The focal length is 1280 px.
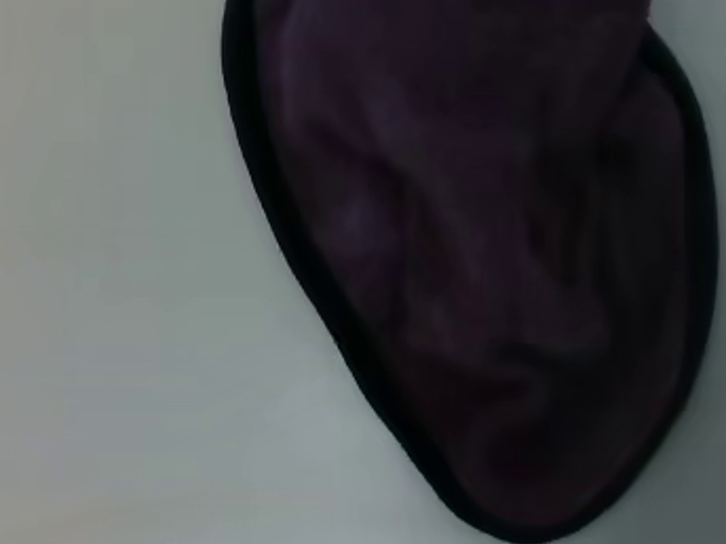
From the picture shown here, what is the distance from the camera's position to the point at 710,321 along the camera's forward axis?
0.33 metres

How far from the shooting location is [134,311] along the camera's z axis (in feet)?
1.11

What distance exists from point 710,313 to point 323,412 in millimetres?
104

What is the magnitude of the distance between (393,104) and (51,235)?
9.6 centimetres

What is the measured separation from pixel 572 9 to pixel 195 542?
0.546 feet

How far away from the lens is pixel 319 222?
33.0 cm

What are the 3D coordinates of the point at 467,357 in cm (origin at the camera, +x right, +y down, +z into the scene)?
(2.6, 2.1, 31.5)

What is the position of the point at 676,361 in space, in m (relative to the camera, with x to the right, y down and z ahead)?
(0.079, 0.023, 0.318)

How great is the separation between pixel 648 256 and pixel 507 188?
4.1cm

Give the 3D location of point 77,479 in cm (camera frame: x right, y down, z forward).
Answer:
(-7.3, 5.3, 33.3)

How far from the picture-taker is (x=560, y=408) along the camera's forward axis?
12.32 inches

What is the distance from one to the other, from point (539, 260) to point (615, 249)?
2.1cm

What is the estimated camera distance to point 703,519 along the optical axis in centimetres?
32.7

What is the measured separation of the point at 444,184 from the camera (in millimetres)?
314

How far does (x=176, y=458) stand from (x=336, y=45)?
113 millimetres

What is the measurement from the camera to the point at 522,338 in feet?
1.02

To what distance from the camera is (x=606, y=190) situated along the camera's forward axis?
1.048 ft

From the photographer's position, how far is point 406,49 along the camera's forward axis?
318mm
